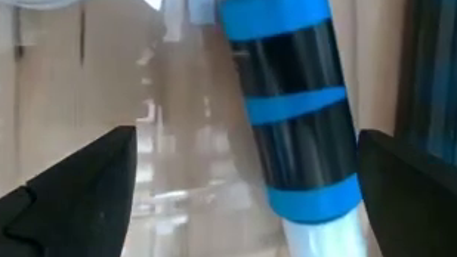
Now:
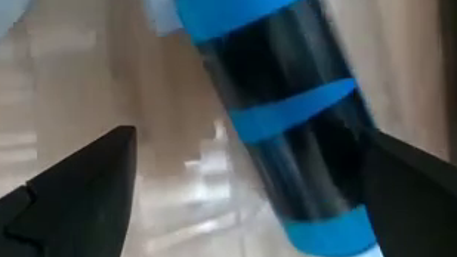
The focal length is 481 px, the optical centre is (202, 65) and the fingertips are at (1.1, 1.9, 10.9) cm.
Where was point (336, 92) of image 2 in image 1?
[334, 95]
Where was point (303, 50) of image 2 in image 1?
[316, 61]
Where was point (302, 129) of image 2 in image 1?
[302, 119]
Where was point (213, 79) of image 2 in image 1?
[239, 70]
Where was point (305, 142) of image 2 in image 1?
[303, 129]
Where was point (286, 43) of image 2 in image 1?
[304, 54]
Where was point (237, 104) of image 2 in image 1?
[254, 93]
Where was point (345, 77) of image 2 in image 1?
[341, 84]
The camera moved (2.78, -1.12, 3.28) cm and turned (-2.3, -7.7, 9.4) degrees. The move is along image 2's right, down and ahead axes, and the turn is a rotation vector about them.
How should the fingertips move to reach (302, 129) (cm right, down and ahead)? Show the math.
Same point in image 1: (302, 119)
Lens distortion: small
Without the rotation = (302, 119) rotated by (2.3, 7.7, -9.4) degrees = (377, 78)
Shift in x = 377 - 302 = 75 px
Pixels from centre = 377 - 202 = 175 px
Depth = (focal length * move right - pixels from centre * move ahead) / shift = (481 * 2.78 - 175 * 3.28) / 75 = (1337.18 - 574) / 75 = 763.18 / 75 = 10.2 cm
Right of the camera = (x - centre x) * depth / focal length = (302 - 202) * 10.2 / 481 = 2.1 cm
Down from the camera = (y - centre y) * depth / focal length = (129 - 65) * 10.2 / 481 = 1.4 cm
From the fingertips = (right, down, depth) - fingertips = (2.1, 1.4, 10.2) - (1.1, 1.9, 10.9) = (1.0, -0.5, -0.7) cm
If I closed now, would that point be between the fingertips? yes
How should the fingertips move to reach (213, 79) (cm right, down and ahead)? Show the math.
Same point in image 1: (239, 70)
Lens distortion: small
Without the rotation = (239, 70) rotated by (2.3, 7.7, -9.4) degrees = (304, 39)
Shift in x = 304 - 213 = 91 px
Pixels from centre = 304 - 202 = 102 px
Depth = (focal length * move right - pixels from centre * move ahead) / shift = (481 * 2.78 - 102 * 3.28) / 91 = (1337.18 - 334.56) / 91 = 1002.62 / 91 = 11.0 cm
Right of the camera = (x - centre x) * depth / focal length = (213 - 202) * 11.0 / 481 = 0.3 cm
Down from the camera = (y - centre y) * depth / focal length = (79 - 65) * 11.0 / 481 = 0.3 cm
From the fingertips = (right, down, depth) - fingertips = (0.3, 0.3, 11.0) - (1.1, 1.9, 10.9) = (-0.8, -1.6, 0.1) cm
If I closed now, would that point be between the fingertips? maybe
